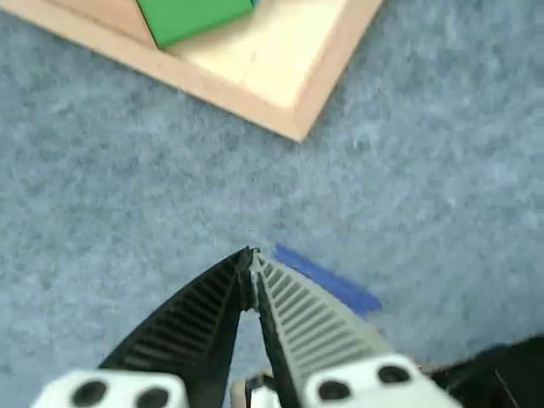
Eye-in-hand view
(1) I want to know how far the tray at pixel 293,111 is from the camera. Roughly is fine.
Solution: Close to 6 in.
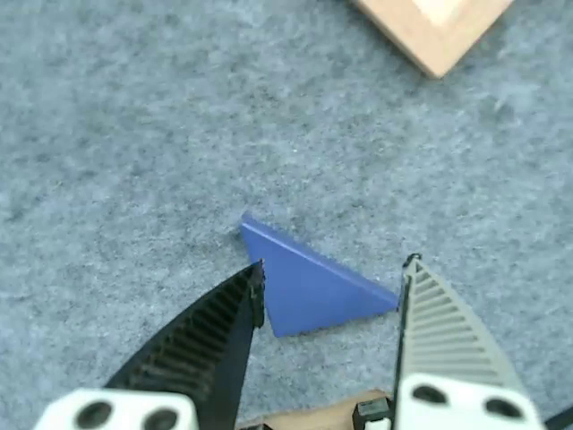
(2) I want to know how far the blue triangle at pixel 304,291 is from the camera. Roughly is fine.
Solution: Close to 5 in.
